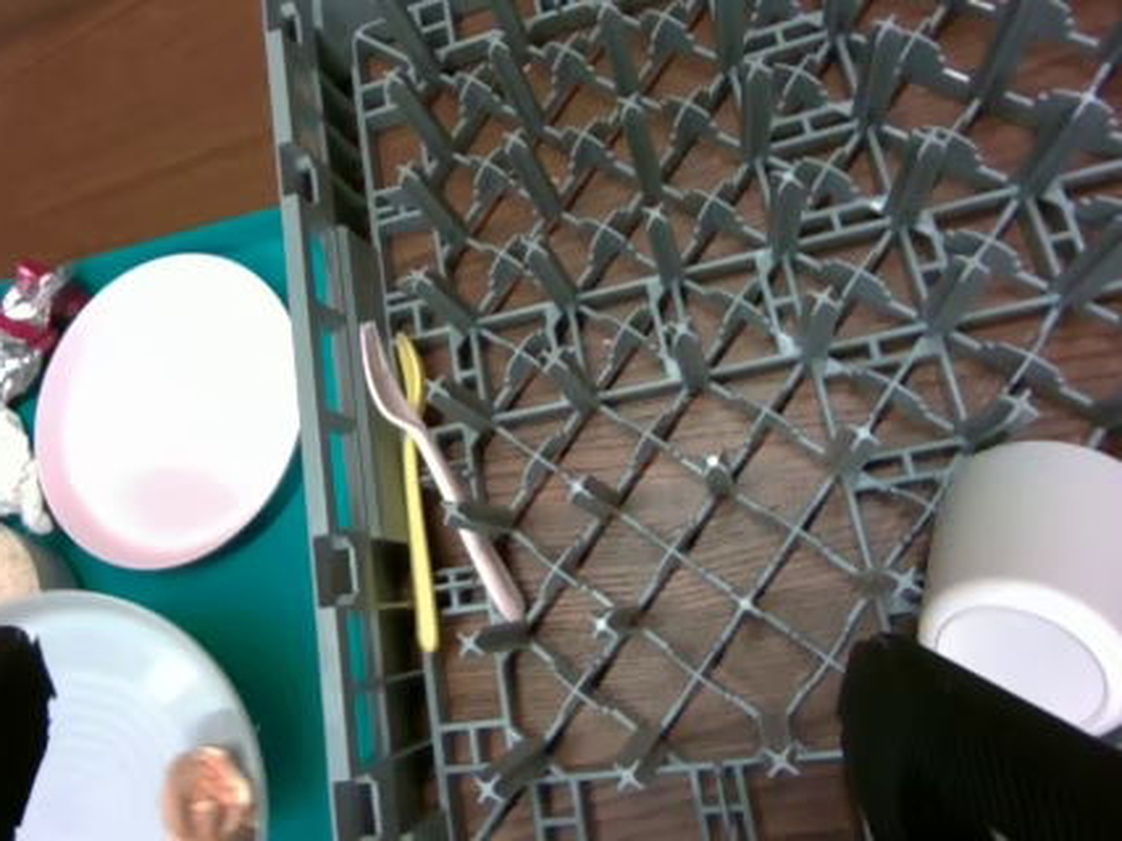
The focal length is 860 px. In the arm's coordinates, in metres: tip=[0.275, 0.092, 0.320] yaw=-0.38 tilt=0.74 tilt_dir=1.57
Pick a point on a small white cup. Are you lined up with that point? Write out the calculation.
Small white cup: at (1060, 537)
Where the gripper would land if it went straight down: (667, 605)
Gap right in the picture: about 0.129 m
Gap up in the picture: about 0.025 m
Picture right, in the arm's axes = (cos(yaw), sin(yaw)) = (cos(-0.38), sin(-0.38)) = (0.929, -0.371)
Picture up, in the arm's axes = (-sin(yaw), cos(yaw)) = (0.371, 0.929)
Move = gap right * picture right + gap up * picture up = 0.129 * (0.929, -0.371) + 0.025 * (0.371, 0.929) = (0.129, -0.025) m
Target = tip + move = (0.275, 0.092) + (0.129, -0.025) = (0.404, 0.067) m
Length of the move = sqrt(0.129^2 + (-0.025)^2) = 0.131 m
Lined up (within 0.02 m)? 0.131 >= 0.02, so no
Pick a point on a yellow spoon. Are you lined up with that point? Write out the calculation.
Yellow spoon: at (411, 366)
Where the gripper would land if it went straight down: (667, 605)
Gap right in the picture: about -0.121 m
Gap up in the picture: about 0.116 m
Picture right, in the arm's axes = (cos(yaw), sin(yaw)) = (cos(-0.38), sin(-0.38)) = (0.929, -0.371)
Picture up, in the arm's axes = (-sin(yaw), cos(yaw)) = (0.371, 0.929)
Move = gap right * picture right + gap up * picture up = -0.121 * (0.929, -0.371) + 0.116 * (0.371, 0.929) = (-0.069, 0.153) m
Target = tip + move = (0.275, 0.092) + (-0.069, 0.153) = (0.206, 0.245) m
Length of the move = sqrt((-0.069)^2 + 0.153^2) = 0.168 m
Lined up (within 0.02 m)? 0.168 >= 0.02, so no
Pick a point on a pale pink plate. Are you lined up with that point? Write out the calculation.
Pale pink plate: at (166, 416)
Where the gripper would land if it went straight down: (667, 605)
Gap right in the picture: about -0.287 m
Gap up in the picture: about 0.105 m
Picture right, in the arm's axes = (cos(yaw), sin(yaw)) = (cos(-0.38), sin(-0.38)) = (0.929, -0.371)
Picture up, in the arm's axes = (-sin(yaw), cos(yaw)) = (0.371, 0.929)
Move = gap right * picture right + gap up * picture up = -0.287 * (0.929, -0.371) + 0.105 * (0.371, 0.929) = (-0.228, 0.204) m
Target = tip + move = (0.275, 0.092) + (-0.228, 0.204) = (0.047, 0.296) m
Length of the move = sqrt((-0.228)^2 + 0.204^2) = 0.306 m
Lined up (within 0.02 m)? 0.306 >= 0.02, so no
